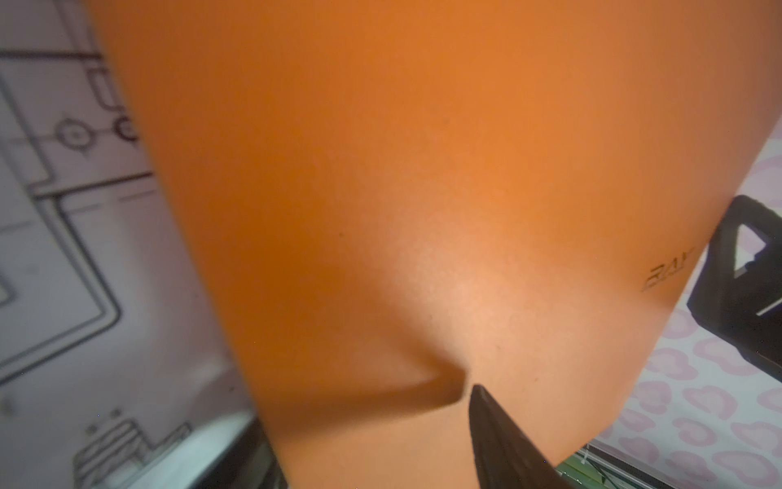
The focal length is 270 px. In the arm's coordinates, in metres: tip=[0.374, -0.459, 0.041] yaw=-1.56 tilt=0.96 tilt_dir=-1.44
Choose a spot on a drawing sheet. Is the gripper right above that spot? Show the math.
Drawing sheet: pixel (63, 212)
Spot straight below the gripper: (380, 402)
Offset right in the image ≈ -0.051 m
Offset up in the image ≈ 0.071 m
Image right, in the arm's axes = (cos(yaw), sin(yaw)) = (cos(-1.56), sin(-1.56)) = (0.011, -1.000)
Image up, in the arm's axes = (-sin(yaw), cos(yaw)) = (1.000, 0.011)
Move = offset right · image right + offset up · image up = -0.051 · (0.011, -1.000) + 0.071 · (1.000, 0.011) = (0.070, 0.052) m
New position = tip + move = (0.374, -0.459) + (0.070, 0.052) = (0.444, -0.407) m
Length of the move = √(0.070² + 0.052²) = 0.087 m
Lined up (within 0.02 m)? 0.087 ≥ 0.02, so no
